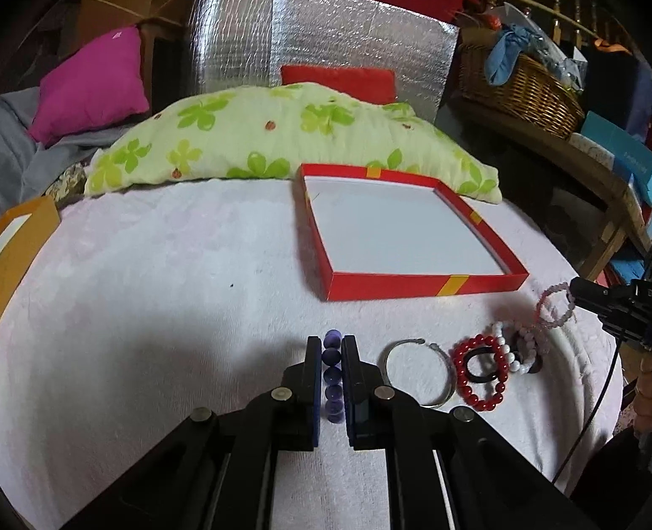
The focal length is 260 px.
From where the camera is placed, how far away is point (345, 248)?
27.5 centimetres

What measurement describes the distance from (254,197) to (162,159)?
0.620ft

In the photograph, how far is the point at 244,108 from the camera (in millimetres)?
378

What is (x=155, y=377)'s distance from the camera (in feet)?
0.472

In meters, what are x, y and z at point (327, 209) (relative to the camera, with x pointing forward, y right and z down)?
(0.333, 0.002, -0.072)

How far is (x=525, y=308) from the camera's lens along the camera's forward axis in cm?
25.3

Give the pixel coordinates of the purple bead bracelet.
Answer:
[332, 378]

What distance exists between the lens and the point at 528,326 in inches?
9.03

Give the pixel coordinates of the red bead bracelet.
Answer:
(481,378)

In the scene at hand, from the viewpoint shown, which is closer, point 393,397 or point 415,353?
point 393,397

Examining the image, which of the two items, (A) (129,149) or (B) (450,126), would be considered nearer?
(A) (129,149)

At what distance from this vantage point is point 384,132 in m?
0.417

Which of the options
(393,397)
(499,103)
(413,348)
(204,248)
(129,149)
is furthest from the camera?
(499,103)

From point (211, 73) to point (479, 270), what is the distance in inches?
41.29

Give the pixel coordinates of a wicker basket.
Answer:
[517, 85]

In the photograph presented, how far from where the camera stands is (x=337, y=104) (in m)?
0.466

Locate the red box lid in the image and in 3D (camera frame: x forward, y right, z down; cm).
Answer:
(412, 285), at (22.2, 7.7, 1.8)

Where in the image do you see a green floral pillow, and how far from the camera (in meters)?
(260, 140), 0.372 meters

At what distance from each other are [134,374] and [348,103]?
69.8cm

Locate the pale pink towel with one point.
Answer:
(159, 308)

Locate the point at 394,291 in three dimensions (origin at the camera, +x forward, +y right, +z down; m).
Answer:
(0.224, 0.061, 0.023)

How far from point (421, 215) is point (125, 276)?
0.392 meters

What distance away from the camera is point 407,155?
1.411 feet
